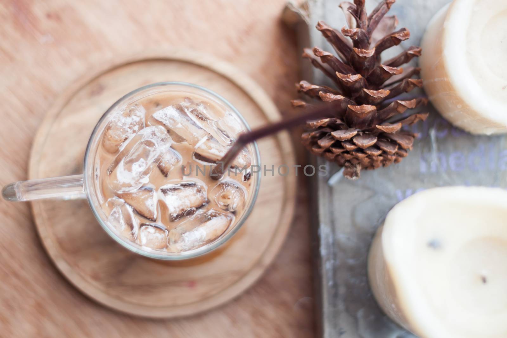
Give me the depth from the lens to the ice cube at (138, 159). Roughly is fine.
27cm.
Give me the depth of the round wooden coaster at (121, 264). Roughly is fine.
31cm.
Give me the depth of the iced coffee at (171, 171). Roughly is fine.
28cm.
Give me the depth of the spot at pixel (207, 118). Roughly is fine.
29cm.
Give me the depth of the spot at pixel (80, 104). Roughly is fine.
31cm.
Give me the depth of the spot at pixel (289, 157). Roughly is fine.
31cm.
